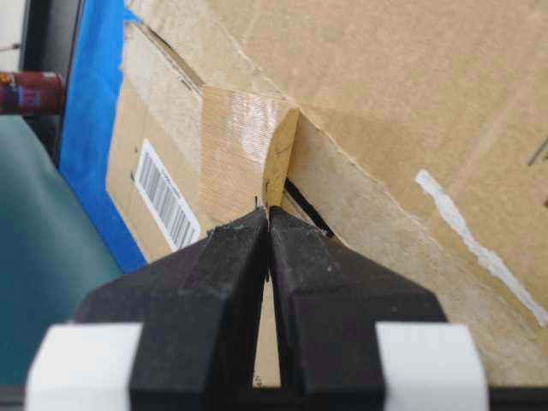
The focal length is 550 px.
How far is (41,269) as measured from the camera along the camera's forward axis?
0.512 metres

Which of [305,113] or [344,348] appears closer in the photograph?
[344,348]

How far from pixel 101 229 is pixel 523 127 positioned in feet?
1.688

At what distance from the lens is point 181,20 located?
22.0 centimetres

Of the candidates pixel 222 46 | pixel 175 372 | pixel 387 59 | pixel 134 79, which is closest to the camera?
pixel 175 372

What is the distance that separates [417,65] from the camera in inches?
5.43

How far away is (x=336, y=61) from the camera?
0.520 ft

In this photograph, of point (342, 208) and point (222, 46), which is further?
point (222, 46)

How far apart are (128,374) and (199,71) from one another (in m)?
0.169

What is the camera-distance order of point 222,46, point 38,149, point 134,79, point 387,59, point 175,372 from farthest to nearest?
point 38,149
point 134,79
point 222,46
point 387,59
point 175,372

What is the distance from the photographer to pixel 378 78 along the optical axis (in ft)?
0.484

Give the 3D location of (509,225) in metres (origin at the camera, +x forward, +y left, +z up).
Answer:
(0.123, -0.056, -0.005)

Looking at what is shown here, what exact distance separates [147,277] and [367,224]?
86 millimetres

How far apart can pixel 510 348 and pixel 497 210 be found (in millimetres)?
32

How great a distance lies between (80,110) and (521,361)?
1.802 feet

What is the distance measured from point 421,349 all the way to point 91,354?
0.131 ft

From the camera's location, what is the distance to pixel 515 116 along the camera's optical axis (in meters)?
0.120

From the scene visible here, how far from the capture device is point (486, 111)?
12.5 cm

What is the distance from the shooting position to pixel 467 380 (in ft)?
0.208

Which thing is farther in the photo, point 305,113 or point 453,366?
point 305,113

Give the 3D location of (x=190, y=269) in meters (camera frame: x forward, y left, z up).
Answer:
(0.090, 0.012, -0.011)

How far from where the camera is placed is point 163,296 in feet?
0.241

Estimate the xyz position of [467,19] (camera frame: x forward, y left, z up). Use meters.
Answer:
(0.126, -0.047, 0.042)
